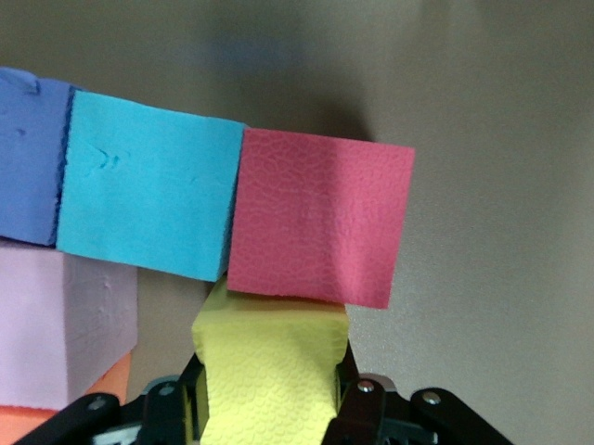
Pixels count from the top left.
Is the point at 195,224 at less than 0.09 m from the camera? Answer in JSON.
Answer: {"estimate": false}
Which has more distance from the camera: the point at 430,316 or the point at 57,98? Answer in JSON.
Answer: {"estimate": "point at 430,316"}
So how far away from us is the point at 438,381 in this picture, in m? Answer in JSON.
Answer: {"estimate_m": 0.198}
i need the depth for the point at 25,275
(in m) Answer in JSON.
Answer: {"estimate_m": 0.132}
